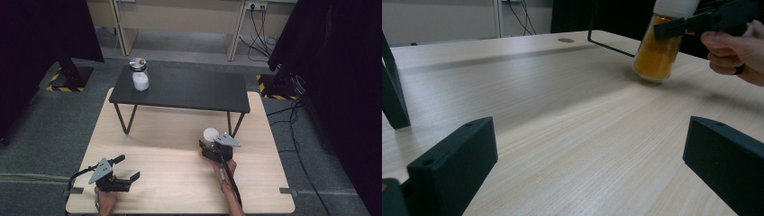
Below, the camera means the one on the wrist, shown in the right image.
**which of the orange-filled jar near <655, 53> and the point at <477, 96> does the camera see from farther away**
the orange-filled jar near <655, 53>

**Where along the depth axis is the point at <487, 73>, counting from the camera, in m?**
0.390 m

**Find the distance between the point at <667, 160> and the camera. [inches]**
9.3 in

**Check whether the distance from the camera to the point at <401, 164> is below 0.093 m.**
no

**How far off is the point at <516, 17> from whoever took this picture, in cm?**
165.6 cm

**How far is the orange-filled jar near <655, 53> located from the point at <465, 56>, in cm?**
42.4 cm

